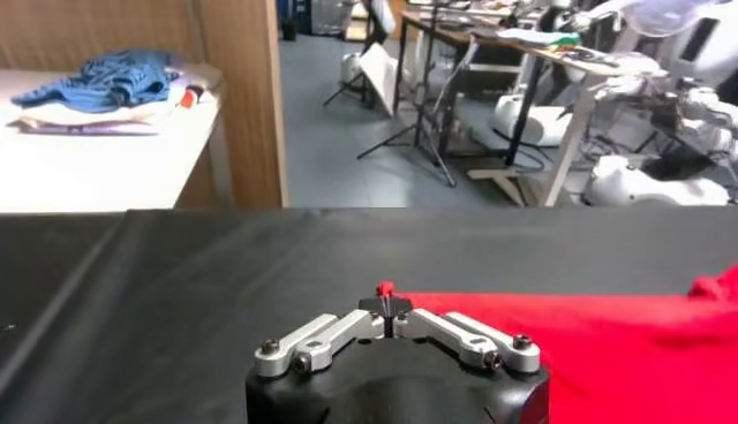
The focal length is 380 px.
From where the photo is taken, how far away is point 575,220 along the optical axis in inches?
20.00

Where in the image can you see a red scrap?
(386, 290)

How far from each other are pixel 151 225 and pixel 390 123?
102.79 inches

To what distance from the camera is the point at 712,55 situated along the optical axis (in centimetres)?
152.1

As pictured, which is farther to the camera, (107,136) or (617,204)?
(617,204)

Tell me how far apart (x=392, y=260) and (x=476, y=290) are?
9.2 centimetres

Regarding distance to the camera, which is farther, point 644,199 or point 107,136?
point 644,199

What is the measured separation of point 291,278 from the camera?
37.8 centimetres

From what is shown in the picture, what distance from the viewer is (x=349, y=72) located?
11.582ft

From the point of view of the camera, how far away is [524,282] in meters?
0.40

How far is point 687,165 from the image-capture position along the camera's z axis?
6.022 ft

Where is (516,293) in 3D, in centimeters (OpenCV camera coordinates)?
(15.0, 8.2, 38.7)

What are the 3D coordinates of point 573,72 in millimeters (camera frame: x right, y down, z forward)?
(1413, -976, 2600)

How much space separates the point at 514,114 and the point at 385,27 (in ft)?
4.72

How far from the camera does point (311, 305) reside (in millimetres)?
351

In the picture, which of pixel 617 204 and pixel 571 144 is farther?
pixel 617 204

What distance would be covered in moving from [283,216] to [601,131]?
10.912 ft

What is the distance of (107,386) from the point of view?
27.2 centimetres
